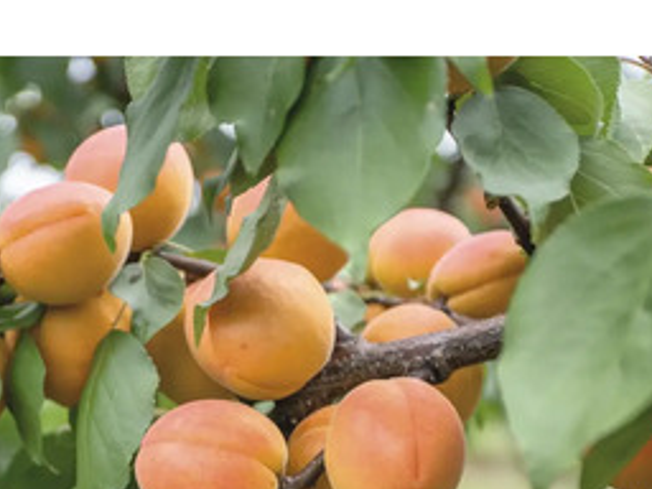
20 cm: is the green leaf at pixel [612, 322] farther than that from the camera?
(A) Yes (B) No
A
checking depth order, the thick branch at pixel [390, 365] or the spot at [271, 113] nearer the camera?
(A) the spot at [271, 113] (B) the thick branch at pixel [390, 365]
A
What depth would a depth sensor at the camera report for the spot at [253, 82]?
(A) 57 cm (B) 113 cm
A
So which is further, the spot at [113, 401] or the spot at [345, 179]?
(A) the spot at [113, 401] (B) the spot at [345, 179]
A
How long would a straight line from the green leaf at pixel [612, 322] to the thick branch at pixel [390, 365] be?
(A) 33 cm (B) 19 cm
B
